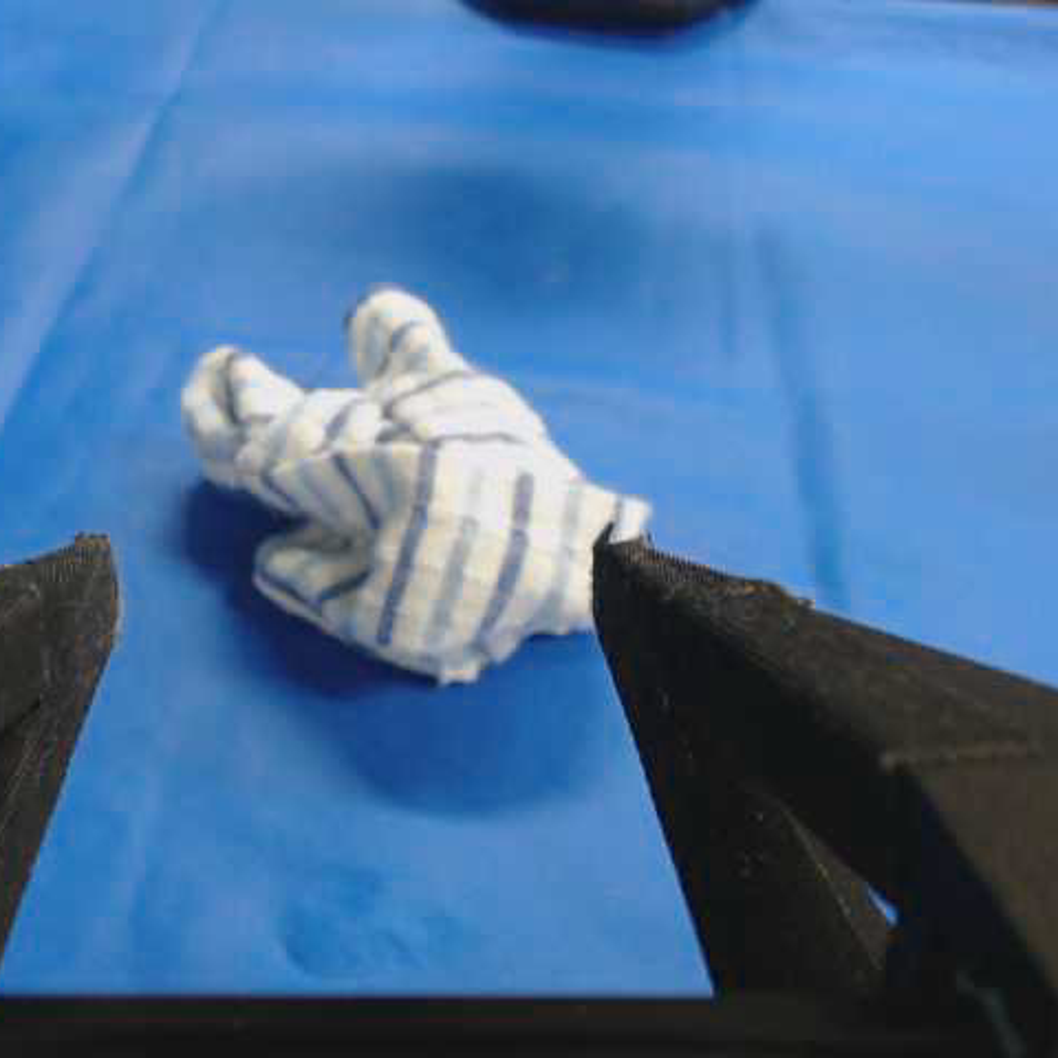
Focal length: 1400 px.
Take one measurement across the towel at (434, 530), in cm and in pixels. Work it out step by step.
True span ≈ 13.5 cm
Edges: (230, 346), (549, 634)
Span in pixels = √((549 − 230)² + (634 − 346)²) = 430 px
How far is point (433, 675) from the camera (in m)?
0.42
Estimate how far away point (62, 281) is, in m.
0.56
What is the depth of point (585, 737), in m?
0.41
